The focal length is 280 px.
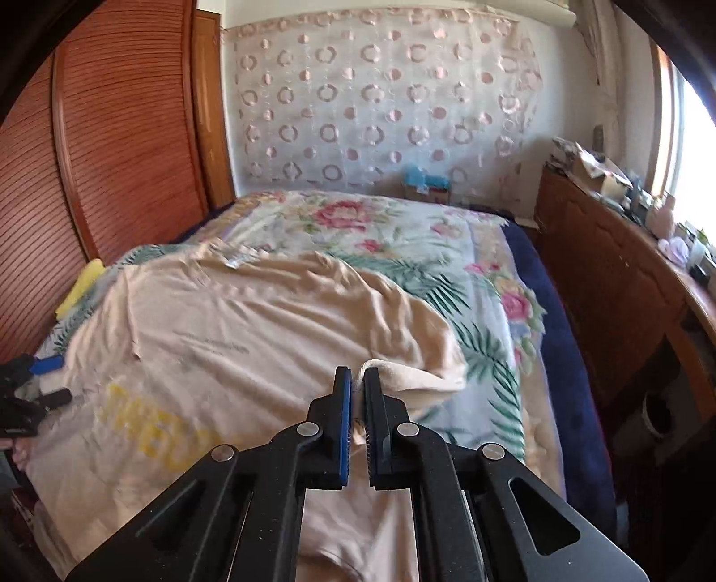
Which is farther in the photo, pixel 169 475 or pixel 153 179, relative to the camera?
pixel 153 179

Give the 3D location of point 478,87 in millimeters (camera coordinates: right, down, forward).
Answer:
(799, -1433, 1255)

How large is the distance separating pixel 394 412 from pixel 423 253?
0.890 metres

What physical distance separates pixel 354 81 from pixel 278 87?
0.574 meters

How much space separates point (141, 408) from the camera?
0.661 ft

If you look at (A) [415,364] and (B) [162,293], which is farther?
(B) [162,293]

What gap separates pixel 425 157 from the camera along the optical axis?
1.699 metres

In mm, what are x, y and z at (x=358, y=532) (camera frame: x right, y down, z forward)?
(2, 147, 137)

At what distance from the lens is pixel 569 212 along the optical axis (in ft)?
3.910

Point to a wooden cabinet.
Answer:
(618, 278)

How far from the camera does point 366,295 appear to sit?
0.303m

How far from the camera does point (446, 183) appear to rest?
168.5cm

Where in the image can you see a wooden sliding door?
(112,148)

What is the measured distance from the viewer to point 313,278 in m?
0.331

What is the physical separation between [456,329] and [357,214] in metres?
0.991

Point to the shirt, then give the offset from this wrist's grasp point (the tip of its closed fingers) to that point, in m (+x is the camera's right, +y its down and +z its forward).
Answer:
[251, 331], offset (-0.113, -0.010, 0.152)

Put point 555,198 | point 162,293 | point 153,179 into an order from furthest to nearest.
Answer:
1. point 555,198
2. point 153,179
3. point 162,293

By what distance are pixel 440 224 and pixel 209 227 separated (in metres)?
0.996

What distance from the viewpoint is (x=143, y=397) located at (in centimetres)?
21.2

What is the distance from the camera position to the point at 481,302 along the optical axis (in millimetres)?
311
